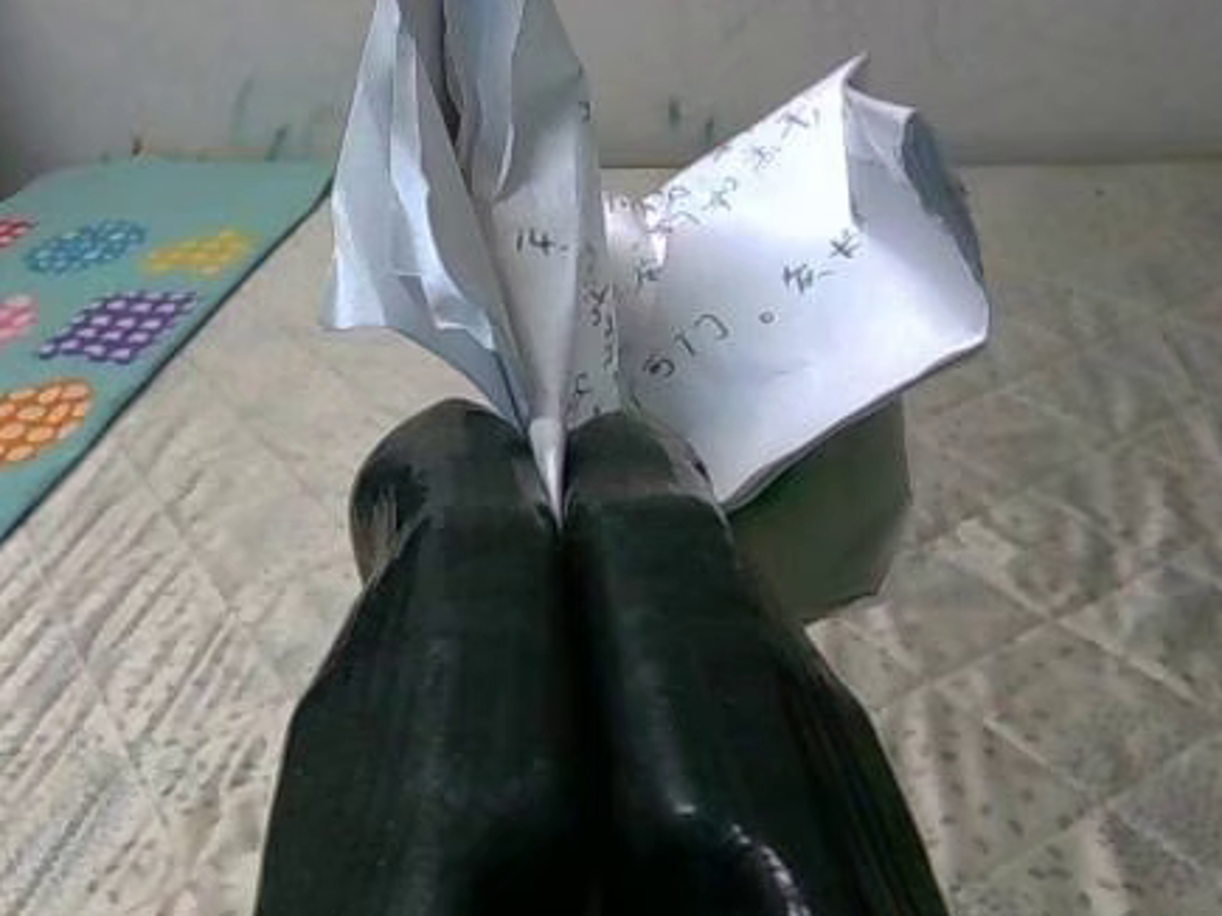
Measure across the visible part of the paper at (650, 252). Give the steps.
Actual span ≈ 6.3 cm
Opposite edges: (357, 90), (900, 390)
Span in the image = √((900 - 357)² + (390 - 90)²) = 620 px
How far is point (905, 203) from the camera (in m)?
0.126
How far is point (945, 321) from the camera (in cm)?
11.7
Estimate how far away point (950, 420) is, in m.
0.803
